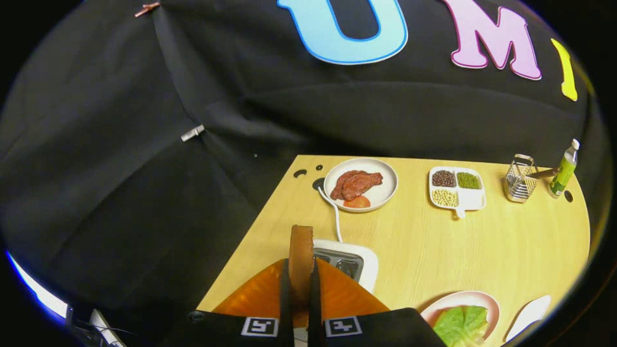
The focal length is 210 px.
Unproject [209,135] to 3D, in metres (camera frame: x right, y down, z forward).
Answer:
(-0.401, -0.180, 0.784)

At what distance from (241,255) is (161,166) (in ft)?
1.545

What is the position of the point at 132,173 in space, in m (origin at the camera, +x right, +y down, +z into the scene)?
(-0.587, -0.005, 0.529)

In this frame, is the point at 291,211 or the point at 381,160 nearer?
the point at 291,211

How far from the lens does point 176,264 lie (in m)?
0.646

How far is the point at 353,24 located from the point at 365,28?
3.2cm

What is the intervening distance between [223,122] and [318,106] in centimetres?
38.3

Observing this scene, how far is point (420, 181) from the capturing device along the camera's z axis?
529 mm

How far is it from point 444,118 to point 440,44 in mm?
249

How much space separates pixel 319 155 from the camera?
789mm

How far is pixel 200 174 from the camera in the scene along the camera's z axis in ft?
2.547

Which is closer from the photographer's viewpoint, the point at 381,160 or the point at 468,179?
the point at 468,179

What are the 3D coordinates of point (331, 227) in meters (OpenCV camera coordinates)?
(0.054, 0.146, 0.488)

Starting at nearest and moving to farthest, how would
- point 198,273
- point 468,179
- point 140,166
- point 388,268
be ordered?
point 388,268 → point 468,179 → point 140,166 → point 198,273

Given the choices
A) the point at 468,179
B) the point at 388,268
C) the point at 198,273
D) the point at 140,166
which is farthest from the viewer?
the point at 198,273

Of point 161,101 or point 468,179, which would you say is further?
point 161,101

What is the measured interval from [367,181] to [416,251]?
254 mm

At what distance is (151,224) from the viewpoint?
582mm

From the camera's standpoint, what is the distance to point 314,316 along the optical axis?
0.244 ft

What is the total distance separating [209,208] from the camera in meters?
0.807

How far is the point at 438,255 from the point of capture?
1.143 ft

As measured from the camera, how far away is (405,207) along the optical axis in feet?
1.567

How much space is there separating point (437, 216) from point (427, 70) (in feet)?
1.385
